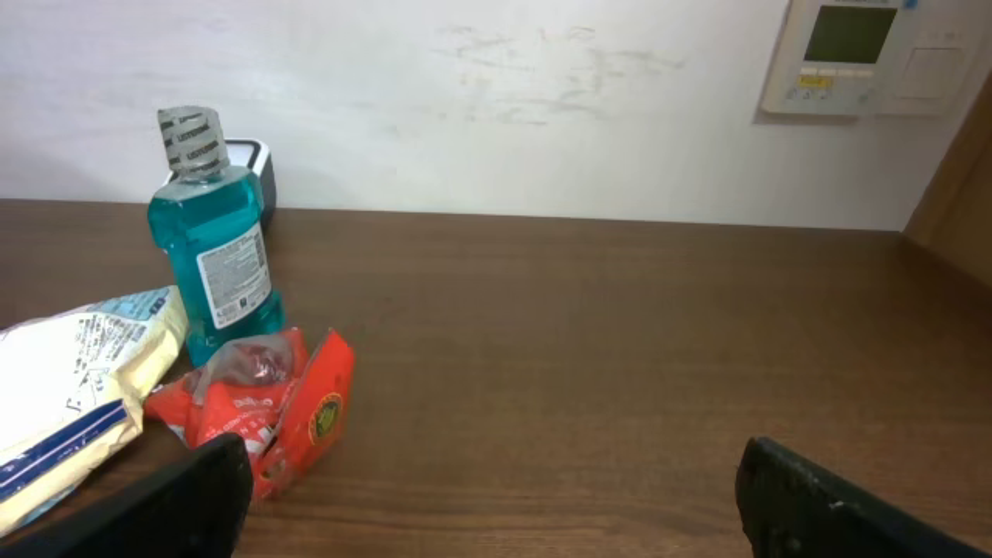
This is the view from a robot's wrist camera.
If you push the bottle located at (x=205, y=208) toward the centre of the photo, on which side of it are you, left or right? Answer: Left
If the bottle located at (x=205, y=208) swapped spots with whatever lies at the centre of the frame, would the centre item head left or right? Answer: Left
